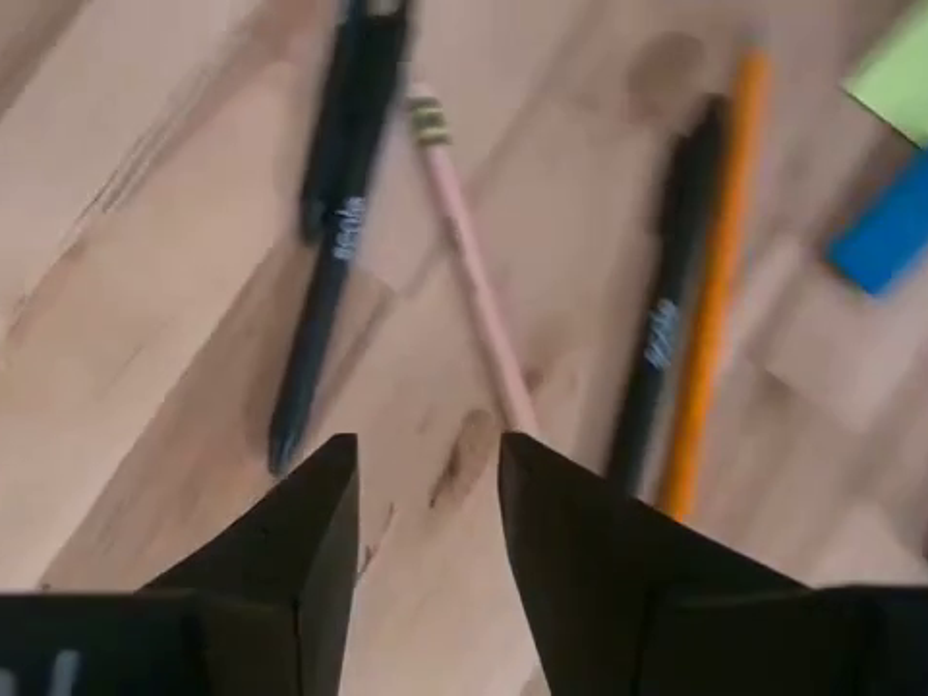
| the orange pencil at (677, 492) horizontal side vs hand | Right. |
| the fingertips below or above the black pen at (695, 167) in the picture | Below. |
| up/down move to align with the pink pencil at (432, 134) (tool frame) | Up: 5.0 centimeters. |
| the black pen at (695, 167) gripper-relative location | Right: 8.2 centimeters, then up: 4.2 centimeters, then forward: 9.4 centimeters. |
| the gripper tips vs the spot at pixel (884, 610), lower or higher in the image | Higher. |
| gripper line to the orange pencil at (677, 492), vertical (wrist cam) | Down: 4.5 centimeters. |
